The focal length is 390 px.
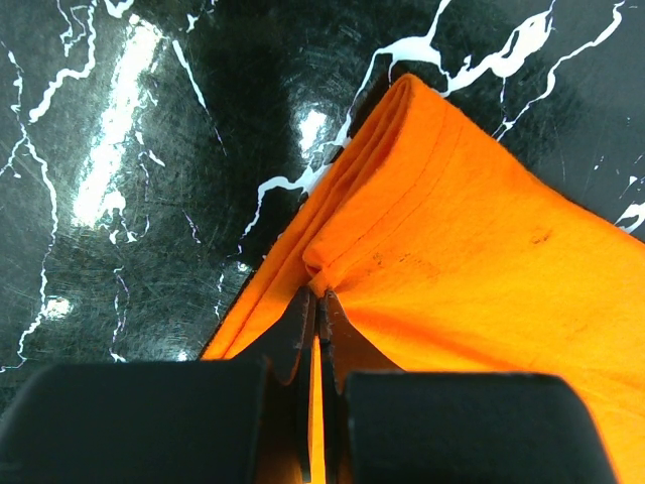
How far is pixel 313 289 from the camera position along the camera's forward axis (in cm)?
14.2

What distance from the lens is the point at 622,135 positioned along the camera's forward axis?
14.5 centimetres

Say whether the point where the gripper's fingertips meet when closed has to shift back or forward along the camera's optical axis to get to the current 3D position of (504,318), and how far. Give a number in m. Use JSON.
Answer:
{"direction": "forward", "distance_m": 0.027}

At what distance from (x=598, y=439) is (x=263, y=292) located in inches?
4.85

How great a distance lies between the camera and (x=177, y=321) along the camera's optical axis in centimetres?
14.8

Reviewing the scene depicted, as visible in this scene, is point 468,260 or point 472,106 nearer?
point 472,106

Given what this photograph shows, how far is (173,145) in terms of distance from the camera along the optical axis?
0.112 m

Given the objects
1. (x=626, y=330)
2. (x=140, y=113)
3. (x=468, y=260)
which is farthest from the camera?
(x=626, y=330)

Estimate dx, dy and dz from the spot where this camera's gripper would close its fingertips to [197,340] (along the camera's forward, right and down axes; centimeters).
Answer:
(0.6, -4.8, 1.8)

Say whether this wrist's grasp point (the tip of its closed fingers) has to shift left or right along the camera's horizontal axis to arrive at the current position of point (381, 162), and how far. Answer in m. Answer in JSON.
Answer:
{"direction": "right", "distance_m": 0.020}

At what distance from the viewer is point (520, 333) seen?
0.613 ft

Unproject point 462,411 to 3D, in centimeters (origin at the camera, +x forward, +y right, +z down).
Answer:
(3.3, 1.2, 1.4)

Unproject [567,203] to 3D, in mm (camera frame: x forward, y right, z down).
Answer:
(152, 95, -17)

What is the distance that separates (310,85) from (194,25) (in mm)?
33

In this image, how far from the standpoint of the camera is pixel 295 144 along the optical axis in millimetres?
119

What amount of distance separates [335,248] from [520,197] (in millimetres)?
70

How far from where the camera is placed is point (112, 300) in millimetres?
136

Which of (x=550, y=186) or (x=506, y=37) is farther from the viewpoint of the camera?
(x=550, y=186)

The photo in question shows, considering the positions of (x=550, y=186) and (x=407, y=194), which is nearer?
(x=407, y=194)

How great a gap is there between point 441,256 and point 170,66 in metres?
0.108

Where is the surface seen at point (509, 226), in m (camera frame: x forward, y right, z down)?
(0.145, 0.069, -0.007)

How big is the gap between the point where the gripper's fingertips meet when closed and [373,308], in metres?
0.023

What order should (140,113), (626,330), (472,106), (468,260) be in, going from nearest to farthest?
(140,113), (472,106), (468,260), (626,330)

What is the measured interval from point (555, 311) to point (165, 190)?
0.175 m

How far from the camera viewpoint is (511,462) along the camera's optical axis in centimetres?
2.9

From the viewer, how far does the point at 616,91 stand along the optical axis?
13.4 centimetres
